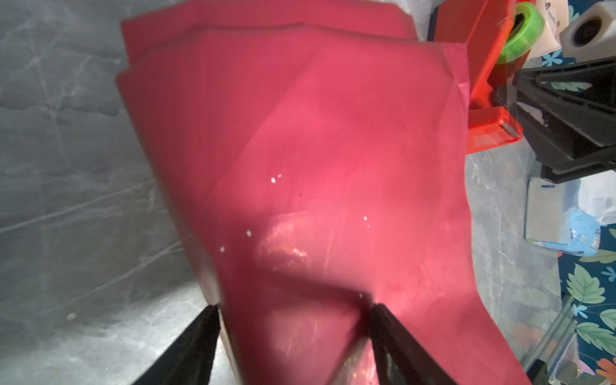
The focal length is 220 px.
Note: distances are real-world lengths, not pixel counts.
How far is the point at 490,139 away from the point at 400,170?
172 millimetres

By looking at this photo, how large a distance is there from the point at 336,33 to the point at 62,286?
15.6 centimetres

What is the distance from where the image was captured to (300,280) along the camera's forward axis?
7.4 centimetres

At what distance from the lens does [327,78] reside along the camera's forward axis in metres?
0.066

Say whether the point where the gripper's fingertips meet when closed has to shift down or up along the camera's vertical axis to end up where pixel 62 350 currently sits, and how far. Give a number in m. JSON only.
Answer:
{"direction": "down", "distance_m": 0.018}

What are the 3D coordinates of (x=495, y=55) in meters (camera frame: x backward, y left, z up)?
(-0.181, -0.167, 0.109)

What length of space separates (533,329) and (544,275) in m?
0.097

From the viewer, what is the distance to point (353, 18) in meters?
0.083

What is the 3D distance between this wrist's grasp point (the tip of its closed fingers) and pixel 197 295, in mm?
67

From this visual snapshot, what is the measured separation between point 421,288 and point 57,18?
20.9 cm

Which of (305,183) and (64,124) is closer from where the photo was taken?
(305,183)

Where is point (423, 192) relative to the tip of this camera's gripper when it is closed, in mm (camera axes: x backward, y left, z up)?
(-2, -57, 51)

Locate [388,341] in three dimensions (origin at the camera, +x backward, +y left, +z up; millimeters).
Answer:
(-77, -33, -49)

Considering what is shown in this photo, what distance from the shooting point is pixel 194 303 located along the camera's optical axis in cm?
12.7

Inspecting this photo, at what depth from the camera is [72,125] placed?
10.3 cm

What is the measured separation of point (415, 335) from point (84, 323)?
0.523ft

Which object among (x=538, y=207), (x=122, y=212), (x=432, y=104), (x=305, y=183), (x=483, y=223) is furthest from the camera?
(x=538, y=207)

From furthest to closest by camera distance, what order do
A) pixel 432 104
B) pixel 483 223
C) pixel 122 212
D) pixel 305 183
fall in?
1. pixel 483 223
2. pixel 122 212
3. pixel 432 104
4. pixel 305 183

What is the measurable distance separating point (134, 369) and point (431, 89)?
19.2 cm

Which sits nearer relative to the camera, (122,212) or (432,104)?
(432,104)

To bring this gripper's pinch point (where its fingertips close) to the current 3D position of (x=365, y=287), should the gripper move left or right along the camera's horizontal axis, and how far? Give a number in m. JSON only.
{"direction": "right", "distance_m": 0.028}

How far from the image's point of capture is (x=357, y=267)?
3.31 inches

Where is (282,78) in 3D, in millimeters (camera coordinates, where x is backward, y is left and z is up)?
(-61, 4, 31)

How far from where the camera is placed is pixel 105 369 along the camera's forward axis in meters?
0.108

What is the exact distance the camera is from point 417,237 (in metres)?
0.097

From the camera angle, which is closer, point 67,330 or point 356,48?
point 356,48

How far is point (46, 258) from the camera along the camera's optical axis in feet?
0.324
